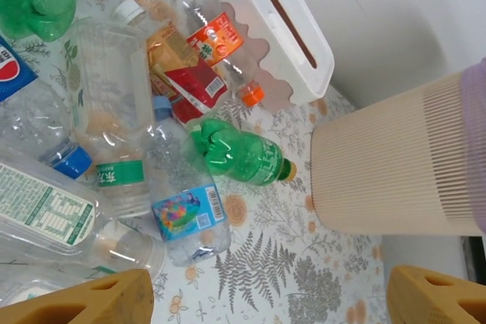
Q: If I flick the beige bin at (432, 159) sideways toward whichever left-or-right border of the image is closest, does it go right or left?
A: right
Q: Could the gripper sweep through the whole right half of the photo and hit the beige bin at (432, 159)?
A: yes
